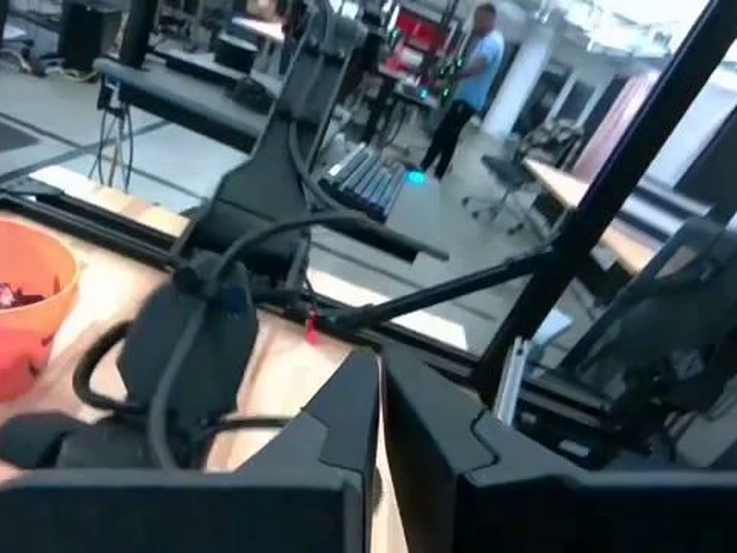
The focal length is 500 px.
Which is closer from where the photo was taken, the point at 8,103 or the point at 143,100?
the point at 143,100

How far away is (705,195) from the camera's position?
11.769ft

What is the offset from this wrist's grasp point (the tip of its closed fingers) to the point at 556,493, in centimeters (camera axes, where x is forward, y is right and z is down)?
(-7.1, 1.2, -0.3)

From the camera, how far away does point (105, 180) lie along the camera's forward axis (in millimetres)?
1127

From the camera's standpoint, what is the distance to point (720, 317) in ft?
4.239

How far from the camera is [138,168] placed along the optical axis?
295.8cm

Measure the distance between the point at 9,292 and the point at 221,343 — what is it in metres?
0.289

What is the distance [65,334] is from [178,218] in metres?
0.348

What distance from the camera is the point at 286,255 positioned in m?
0.324

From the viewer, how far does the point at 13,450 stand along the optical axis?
27.8 cm

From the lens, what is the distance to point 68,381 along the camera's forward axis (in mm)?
460

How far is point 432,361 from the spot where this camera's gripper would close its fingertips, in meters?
0.644

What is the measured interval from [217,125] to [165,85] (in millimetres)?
150

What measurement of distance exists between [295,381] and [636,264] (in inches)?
70.39

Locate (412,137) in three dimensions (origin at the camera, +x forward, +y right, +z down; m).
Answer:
(4.252, 0.361, -1.175)

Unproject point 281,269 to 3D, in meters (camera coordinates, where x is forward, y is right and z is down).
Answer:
(0.325, -0.058, -0.005)

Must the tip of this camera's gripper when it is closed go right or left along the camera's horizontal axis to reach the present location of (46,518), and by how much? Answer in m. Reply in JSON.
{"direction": "left", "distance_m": 0.026}

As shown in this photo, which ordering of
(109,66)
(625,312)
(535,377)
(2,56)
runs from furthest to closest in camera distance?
(2,56) → (625,312) → (109,66) → (535,377)

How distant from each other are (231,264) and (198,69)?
108.5cm

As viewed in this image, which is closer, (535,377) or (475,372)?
(475,372)

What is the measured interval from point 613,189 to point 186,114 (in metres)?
0.807

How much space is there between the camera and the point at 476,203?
526.9 centimetres

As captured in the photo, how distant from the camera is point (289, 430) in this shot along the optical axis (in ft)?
0.223

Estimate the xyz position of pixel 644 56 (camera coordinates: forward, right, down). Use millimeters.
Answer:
(4848, 2585, -2076)

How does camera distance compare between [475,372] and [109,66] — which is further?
[109,66]

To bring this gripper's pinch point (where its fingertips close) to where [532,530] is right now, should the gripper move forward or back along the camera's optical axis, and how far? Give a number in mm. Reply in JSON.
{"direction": "back", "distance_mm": 67}

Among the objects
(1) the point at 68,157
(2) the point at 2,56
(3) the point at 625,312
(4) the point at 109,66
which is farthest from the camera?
(2) the point at 2,56
